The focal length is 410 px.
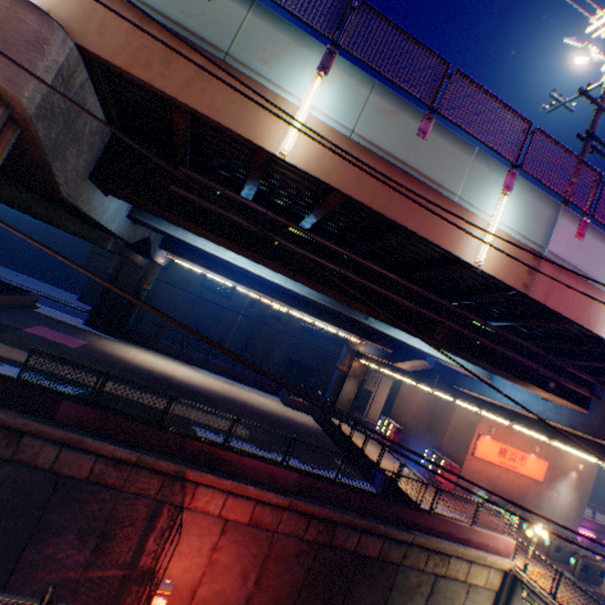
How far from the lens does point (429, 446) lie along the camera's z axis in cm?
3227

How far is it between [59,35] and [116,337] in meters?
31.8

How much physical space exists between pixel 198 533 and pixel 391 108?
52.6 ft

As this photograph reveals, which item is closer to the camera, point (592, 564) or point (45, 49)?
point (45, 49)

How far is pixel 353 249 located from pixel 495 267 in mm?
4032

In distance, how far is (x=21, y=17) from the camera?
6.43 meters

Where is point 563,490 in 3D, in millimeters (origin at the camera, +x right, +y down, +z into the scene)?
(20122, 14388, 30214)

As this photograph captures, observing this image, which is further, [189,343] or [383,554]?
[189,343]

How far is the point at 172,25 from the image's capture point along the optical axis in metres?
7.64

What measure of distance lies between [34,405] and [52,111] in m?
11.2

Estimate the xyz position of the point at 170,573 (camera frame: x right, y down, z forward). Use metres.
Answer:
(-4.76, 9.93, 16.08)

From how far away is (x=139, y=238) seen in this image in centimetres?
1973

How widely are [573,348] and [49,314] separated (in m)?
35.3

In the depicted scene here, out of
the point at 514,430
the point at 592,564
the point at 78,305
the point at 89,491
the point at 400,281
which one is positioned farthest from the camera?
the point at 78,305

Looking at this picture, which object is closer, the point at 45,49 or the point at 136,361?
the point at 45,49

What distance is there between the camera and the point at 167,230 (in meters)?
16.2

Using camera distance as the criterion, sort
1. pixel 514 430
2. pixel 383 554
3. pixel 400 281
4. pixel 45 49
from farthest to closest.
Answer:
pixel 514 430 > pixel 383 554 > pixel 400 281 > pixel 45 49

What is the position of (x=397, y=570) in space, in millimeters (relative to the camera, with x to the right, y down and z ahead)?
(4264, 11785, 18185)

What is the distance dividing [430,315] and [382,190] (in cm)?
520

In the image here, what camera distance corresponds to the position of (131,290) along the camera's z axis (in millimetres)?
35711

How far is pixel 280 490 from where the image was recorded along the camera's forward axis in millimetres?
17078

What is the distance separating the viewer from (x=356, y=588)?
58.3 ft

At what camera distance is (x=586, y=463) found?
30.7m
